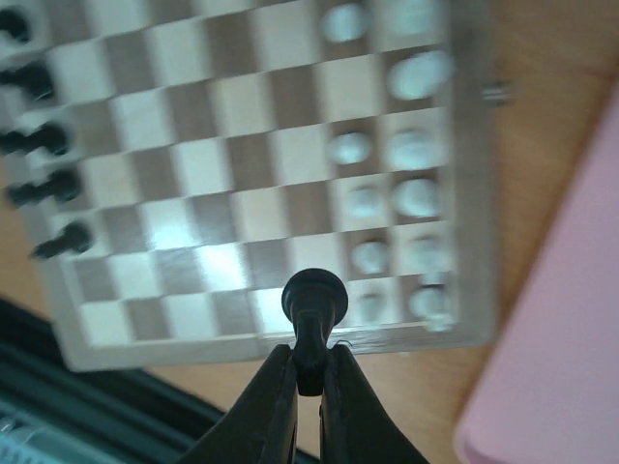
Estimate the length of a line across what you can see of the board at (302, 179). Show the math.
Real span ≈ 23.6 cm
Opposite edges: (84, 184), (492, 175)
Span in the image = √((492 - 84)² + (184 - 175)²) = 408 px
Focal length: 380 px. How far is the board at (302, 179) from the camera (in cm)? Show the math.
Depth = focal length · real span / span in the image = 380 · 23.6 / 408 = 22.0 cm
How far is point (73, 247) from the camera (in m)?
0.23
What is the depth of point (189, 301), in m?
0.24
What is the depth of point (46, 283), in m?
0.25
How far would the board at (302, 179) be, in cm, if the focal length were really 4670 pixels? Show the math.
Depth = focal length · real span / span in the image = 4670 · 23.6 / 408 = 270.1 cm
